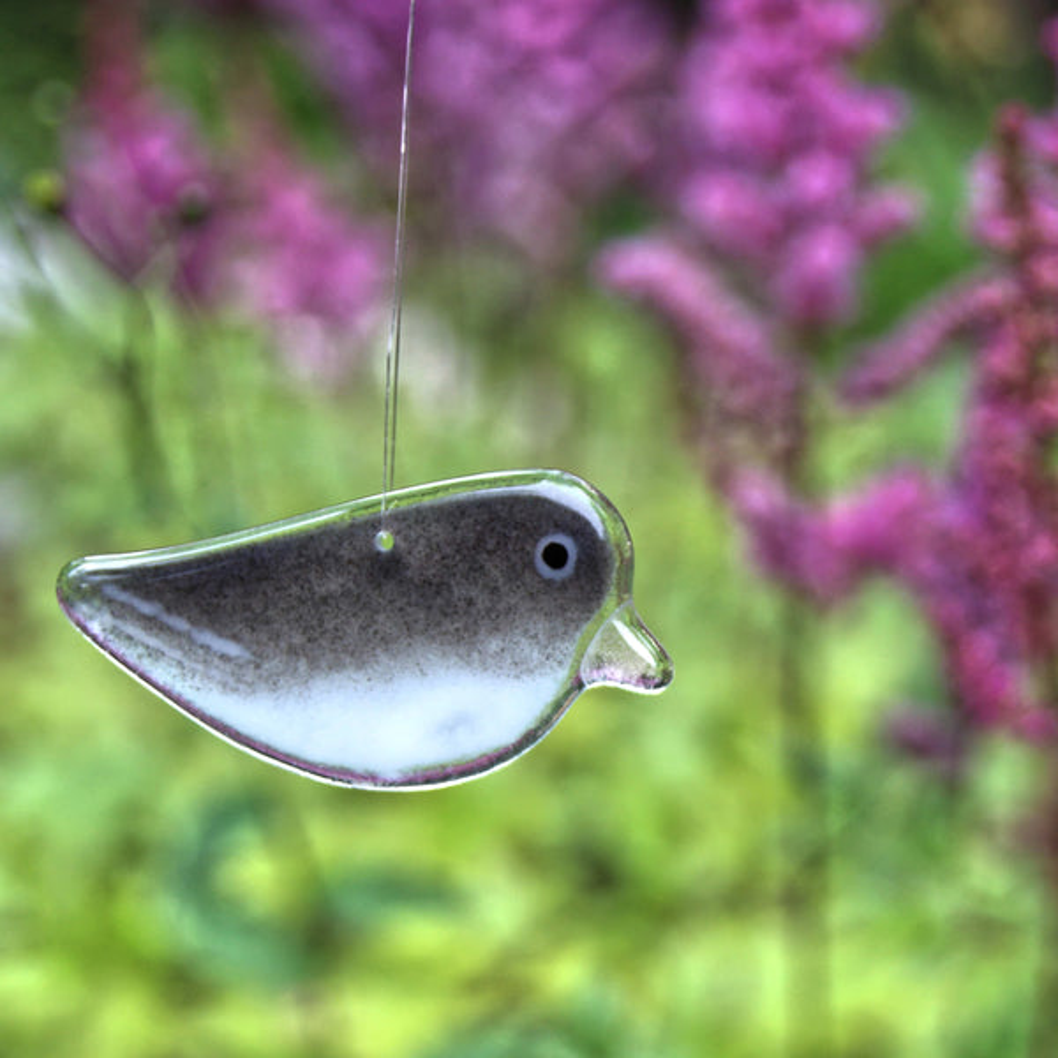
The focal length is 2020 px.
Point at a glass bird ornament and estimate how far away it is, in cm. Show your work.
Location: (387, 625)
Edge pixels: (96, 640), (635, 614)
Size in pixels = sqrt((635 - 96)**2 + (640 - 614)**2) = 540 px
Real size ~ 9.2 cm
Distance = focal length * real size / size in pixels = 2020 * 9.2 / 540 = 34.4 cm
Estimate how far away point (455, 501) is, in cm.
33.8
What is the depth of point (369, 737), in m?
0.344
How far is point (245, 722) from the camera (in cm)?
34.5
